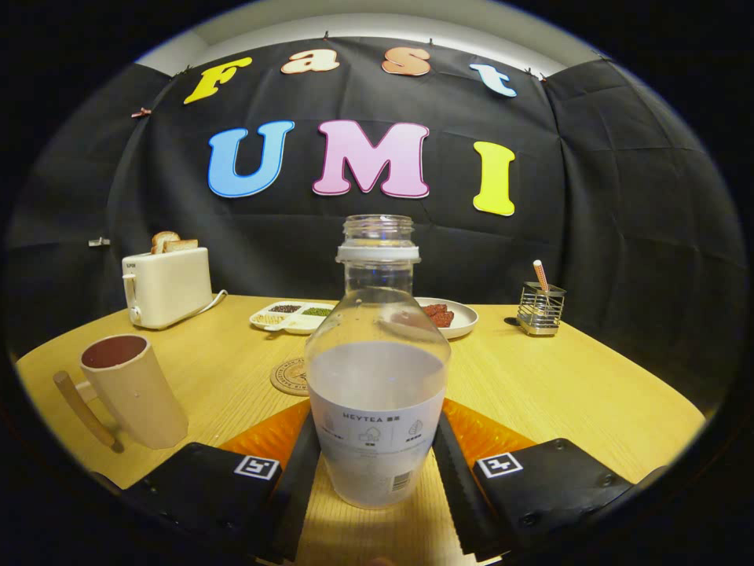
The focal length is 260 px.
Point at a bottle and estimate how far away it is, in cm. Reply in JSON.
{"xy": [377, 369], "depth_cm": 8.9}
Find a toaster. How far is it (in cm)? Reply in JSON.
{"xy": [167, 286], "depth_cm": 37.1}
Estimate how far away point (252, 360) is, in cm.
29.3
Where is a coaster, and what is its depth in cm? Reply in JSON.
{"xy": [289, 376], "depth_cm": 25.3}
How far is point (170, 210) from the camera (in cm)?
61.3
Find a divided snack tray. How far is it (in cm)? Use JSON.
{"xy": [290, 317], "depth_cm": 41.7}
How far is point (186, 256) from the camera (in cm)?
42.2
